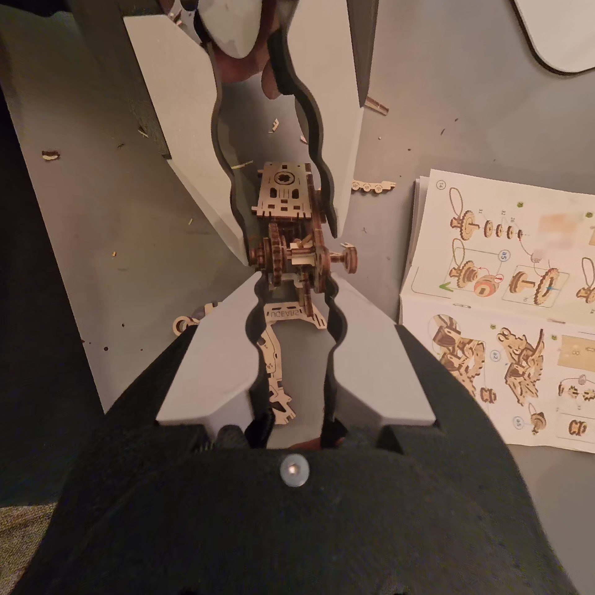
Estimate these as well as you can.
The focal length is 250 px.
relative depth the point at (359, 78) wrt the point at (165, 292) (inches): -3
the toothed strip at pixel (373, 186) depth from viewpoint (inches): 7
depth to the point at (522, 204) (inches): 7
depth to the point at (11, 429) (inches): 7
